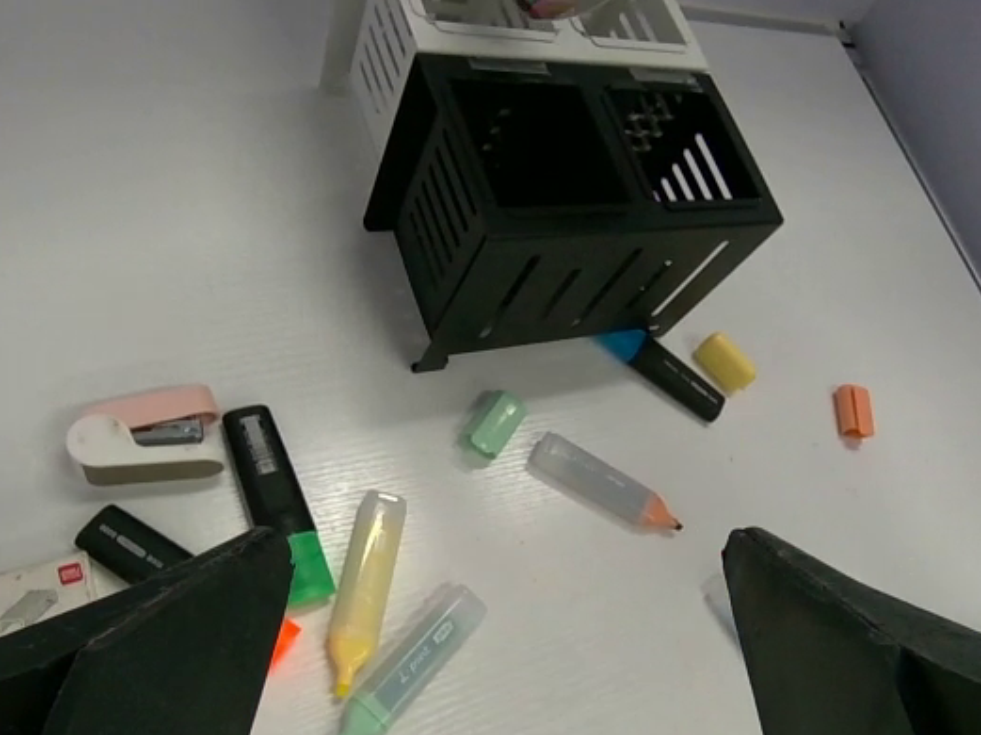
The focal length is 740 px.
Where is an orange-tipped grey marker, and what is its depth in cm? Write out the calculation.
Position in the image: (599, 481)
Opposite edges: (533, 448), (679, 531)
Apparent size = √((679 - 533)² + (531 - 448)²) = 168 px
Physical size ≈ 10.5 cm
Distance from the camera = focal length × physical size / apparent size = 740 × 10.5 / 168 = 46.2 cm
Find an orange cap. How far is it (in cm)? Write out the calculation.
Position in the image: (852, 409)
Opposite edges: (849, 383), (859, 440)
Apparent size = √((859 - 849)² + (440 - 383)²) = 58 px
Physical size ≈ 4.5 cm
Distance from the camera = focal length × physical size / apparent size = 740 × 4.5 / 58 = 57.4 cm
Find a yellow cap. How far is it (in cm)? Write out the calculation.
Position in the image: (725, 360)
Opposite edges: (703, 342), (747, 386)
Apparent size = √((747 - 703)² + (386 - 342)²) = 62 px
Physical size ≈ 4.4 cm
Distance from the camera = focal length × physical size / apparent size = 740 × 4.4 / 62 = 52.5 cm
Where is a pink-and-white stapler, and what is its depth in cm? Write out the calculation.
Position in the image: (144, 432)
Opposite edges: (141, 395), (148, 481)
Apparent size = √((148 - 141)² + (481 - 395)²) = 86 px
Physical size ≈ 4.0 cm
Distance from the camera = focal length × physical size / apparent size = 740 × 4.0 / 86 = 34.4 cm
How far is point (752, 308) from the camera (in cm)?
56.8
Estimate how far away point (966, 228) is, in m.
0.766
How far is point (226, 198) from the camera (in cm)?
42.1
